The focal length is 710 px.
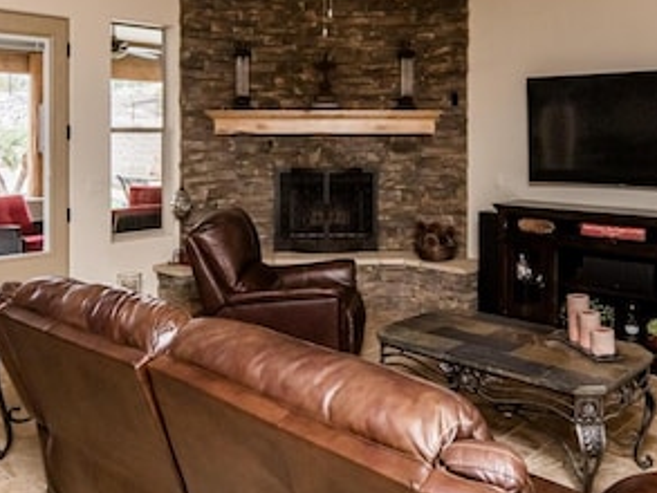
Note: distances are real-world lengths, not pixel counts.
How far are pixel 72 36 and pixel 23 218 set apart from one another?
1348 mm

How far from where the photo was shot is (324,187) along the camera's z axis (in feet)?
20.4

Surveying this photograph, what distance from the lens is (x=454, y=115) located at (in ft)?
19.4

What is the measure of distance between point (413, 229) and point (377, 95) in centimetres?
121

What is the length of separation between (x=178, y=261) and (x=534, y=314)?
280 cm

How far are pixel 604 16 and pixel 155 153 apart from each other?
11.9 ft

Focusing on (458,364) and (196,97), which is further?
(196,97)

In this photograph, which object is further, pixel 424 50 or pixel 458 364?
pixel 424 50

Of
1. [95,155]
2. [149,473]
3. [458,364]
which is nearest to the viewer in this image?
[149,473]

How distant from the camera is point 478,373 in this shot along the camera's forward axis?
3.46 meters

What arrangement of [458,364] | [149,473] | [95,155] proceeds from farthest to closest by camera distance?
[95,155], [458,364], [149,473]

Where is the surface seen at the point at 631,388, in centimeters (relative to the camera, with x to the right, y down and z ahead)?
(135, 62, 323)

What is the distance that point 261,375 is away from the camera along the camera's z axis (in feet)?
5.42

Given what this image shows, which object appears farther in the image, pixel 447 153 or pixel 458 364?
pixel 447 153

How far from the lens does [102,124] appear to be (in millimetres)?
5365

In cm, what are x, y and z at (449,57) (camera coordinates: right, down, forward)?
(102, -161, 585)

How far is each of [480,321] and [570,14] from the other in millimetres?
2657

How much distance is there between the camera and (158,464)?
2.14 metres

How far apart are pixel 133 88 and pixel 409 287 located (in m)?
2.73

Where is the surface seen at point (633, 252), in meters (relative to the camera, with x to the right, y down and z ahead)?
(1.92, 0.02, 4.46)

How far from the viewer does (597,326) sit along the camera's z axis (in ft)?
10.8

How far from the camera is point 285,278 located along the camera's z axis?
15.3 ft

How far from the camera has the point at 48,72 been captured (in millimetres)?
5024
